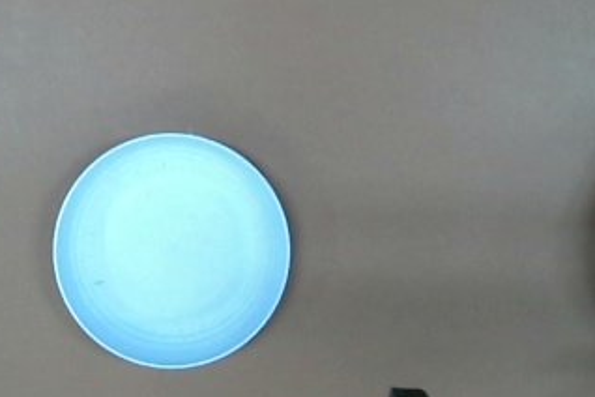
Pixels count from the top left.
Query: Right or left: which way would the blue plate at (173,249) need to move to be horizontally centred in the frame?
Result: right
Query: Does the blue plate at (173,249) measure less than 500 mm in width?
Result: Yes.
